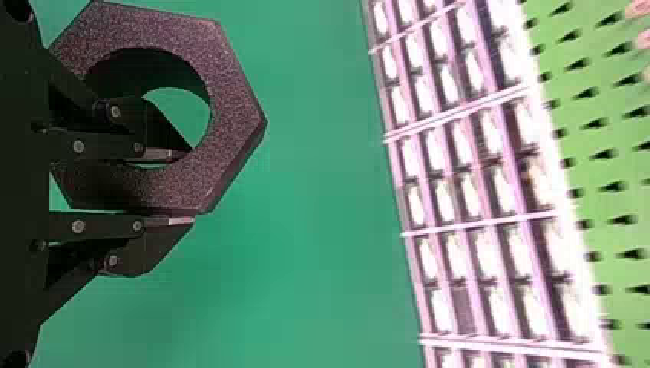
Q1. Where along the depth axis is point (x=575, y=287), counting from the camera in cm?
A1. 39.1

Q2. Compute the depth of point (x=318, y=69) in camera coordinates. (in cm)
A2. 47.9

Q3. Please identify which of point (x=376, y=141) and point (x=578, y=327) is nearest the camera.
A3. point (x=578, y=327)

